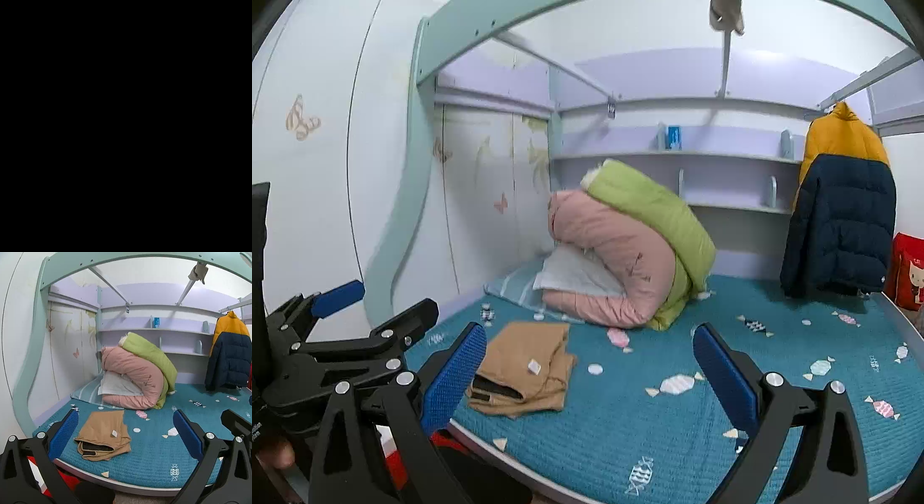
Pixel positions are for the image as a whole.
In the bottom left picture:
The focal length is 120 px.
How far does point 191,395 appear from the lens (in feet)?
3.374

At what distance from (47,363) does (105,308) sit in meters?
0.987

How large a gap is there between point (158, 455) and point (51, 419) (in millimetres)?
711

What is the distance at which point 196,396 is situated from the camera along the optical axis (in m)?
0.993

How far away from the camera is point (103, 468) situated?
0.411 meters

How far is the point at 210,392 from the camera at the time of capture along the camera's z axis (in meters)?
1.032

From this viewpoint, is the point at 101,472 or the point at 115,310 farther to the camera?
the point at 115,310

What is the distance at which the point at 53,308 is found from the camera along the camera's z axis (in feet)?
2.107

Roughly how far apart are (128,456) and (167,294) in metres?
1.474

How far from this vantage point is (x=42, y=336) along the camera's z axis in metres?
0.587

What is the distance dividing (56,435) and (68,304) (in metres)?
1.053

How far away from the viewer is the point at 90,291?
100.4 centimetres

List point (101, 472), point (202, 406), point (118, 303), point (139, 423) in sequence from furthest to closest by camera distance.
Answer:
point (118, 303)
point (202, 406)
point (139, 423)
point (101, 472)

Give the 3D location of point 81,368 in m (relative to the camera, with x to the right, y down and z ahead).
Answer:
(-0.442, -0.094, 1.106)

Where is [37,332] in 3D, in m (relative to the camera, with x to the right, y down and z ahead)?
(-0.541, -0.279, 0.538)

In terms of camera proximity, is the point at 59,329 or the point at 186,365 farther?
the point at 186,365

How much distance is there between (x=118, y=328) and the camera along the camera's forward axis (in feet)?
4.270
